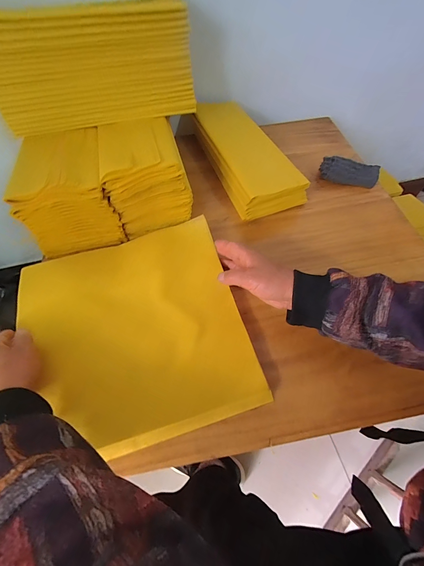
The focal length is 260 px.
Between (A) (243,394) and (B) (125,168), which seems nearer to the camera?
(A) (243,394)

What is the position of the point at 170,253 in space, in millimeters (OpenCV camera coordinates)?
(-67, -47, 420)

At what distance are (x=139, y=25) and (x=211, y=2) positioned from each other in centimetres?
17.2

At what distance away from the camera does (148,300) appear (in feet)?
1.25

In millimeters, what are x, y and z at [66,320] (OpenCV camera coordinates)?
(-205, 52, 365)

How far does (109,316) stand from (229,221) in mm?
272

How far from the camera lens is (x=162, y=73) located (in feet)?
1.40

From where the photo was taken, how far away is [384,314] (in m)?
0.28

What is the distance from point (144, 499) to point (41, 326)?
273mm

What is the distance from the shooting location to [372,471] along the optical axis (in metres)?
0.64

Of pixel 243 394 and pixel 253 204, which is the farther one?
pixel 253 204

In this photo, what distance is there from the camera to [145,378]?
335 millimetres

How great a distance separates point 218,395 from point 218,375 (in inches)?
0.95

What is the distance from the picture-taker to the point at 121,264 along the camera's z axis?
41.3 centimetres

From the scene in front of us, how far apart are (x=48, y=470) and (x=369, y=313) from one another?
0.33m

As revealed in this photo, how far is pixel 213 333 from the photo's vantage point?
0.36 metres

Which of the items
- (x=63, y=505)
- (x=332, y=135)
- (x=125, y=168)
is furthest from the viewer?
(x=332, y=135)

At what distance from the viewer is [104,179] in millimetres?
368

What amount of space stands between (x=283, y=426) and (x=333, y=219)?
0.36 m

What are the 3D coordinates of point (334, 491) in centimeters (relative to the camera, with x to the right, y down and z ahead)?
(30.5, 51.6, 64.0)

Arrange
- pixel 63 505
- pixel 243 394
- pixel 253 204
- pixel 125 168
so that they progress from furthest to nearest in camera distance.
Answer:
pixel 253 204
pixel 125 168
pixel 243 394
pixel 63 505

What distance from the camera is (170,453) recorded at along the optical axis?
1.010 feet

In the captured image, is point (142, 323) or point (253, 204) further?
point (253, 204)
